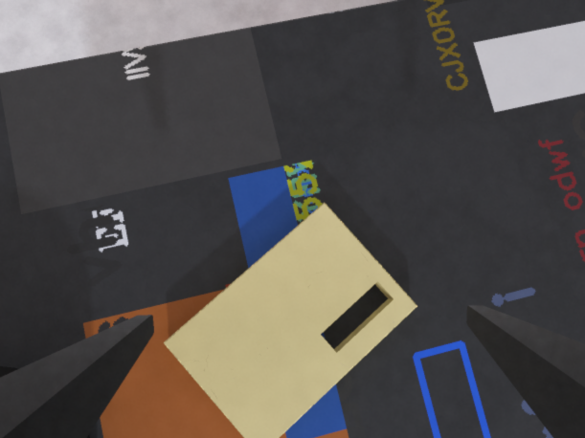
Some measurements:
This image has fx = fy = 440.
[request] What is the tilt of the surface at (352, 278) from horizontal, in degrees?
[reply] 0
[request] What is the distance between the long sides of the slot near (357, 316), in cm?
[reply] 1.0
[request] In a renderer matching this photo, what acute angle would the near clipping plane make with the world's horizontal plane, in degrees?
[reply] 9
